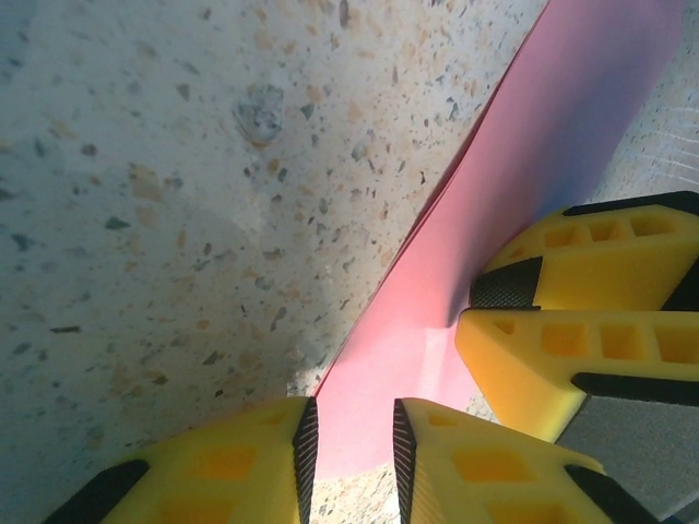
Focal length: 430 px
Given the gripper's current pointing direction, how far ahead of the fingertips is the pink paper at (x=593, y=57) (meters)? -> 0.074 m
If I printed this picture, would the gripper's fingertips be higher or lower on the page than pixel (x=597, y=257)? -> lower
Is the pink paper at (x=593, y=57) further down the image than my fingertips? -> no
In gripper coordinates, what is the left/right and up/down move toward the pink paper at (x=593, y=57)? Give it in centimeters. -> 7.1 cm to the right, 7.0 cm up
